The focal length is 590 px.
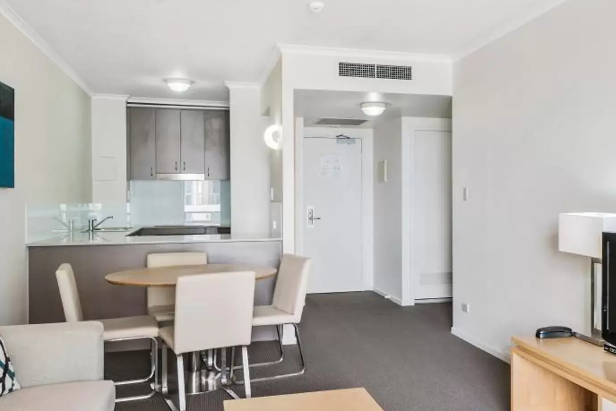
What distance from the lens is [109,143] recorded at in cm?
743

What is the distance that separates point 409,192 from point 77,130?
11.8 feet

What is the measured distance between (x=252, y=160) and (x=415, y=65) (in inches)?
92.9

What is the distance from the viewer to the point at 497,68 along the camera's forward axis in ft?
14.3

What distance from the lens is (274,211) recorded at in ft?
20.3

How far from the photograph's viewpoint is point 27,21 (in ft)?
14.8

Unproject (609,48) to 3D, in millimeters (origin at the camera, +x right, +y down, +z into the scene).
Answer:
(1665, -868, 3058)

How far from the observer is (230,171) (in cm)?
679

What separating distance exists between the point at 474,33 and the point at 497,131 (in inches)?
30.7

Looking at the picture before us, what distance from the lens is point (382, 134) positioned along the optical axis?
23.9ft

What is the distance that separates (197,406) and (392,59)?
3181 millimetres

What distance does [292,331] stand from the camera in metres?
5.41

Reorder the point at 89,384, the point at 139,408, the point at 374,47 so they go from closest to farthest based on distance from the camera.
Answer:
the point at 89,384, the point at 139,408, the point at 374,47

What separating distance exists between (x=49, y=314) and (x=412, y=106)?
3.75m

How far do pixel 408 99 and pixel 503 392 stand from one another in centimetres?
295

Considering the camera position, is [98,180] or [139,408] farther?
[98,180]

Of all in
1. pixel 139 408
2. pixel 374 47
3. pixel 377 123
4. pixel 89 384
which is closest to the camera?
pixel 89 384

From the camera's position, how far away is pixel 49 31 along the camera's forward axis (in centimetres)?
476

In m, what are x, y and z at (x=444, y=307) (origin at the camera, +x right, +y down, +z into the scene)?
(1.56, 1.15, 6.53)

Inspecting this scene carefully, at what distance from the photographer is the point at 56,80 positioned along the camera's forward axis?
5.64 m

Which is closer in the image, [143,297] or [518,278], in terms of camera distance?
[518,278]

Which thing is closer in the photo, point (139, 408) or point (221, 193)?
point (139, 408)

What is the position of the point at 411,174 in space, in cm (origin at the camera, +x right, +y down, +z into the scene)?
(120, -36, 667)
